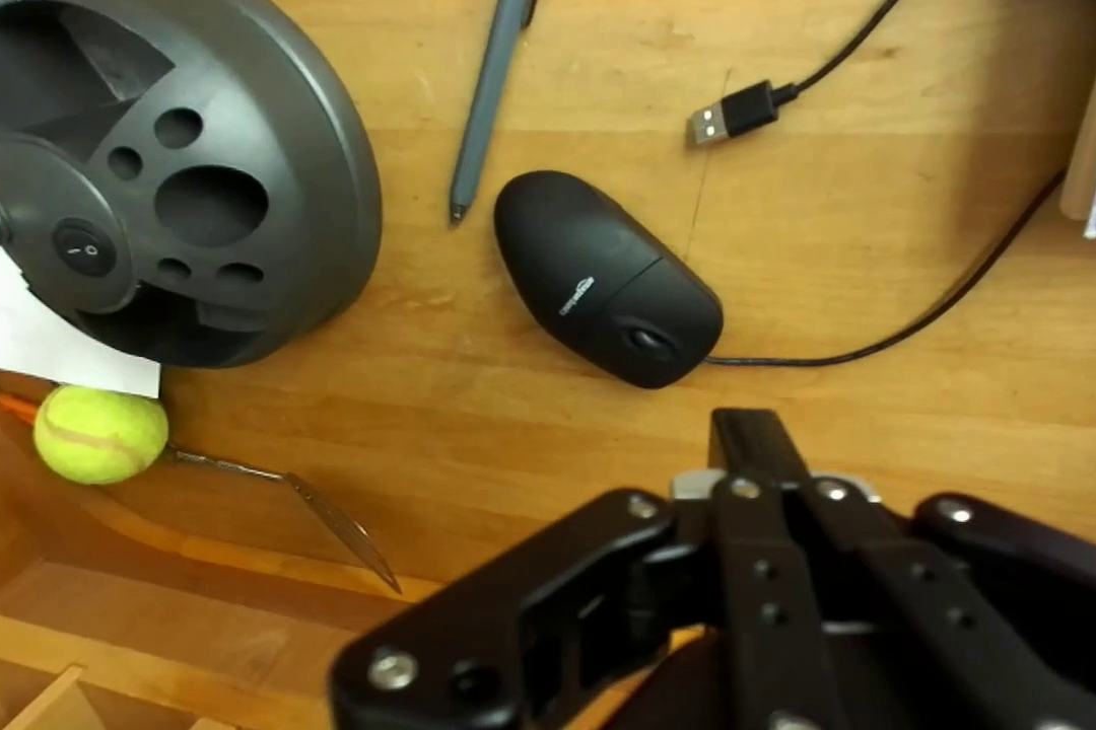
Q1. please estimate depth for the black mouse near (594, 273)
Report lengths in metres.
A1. 0.287 m

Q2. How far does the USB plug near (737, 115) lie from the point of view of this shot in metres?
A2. 0.259 m

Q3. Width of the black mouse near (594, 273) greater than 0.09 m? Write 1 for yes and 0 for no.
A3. 0

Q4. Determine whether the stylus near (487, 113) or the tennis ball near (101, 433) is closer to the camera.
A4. the stylus

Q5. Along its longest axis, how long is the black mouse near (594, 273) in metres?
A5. 0.105 m

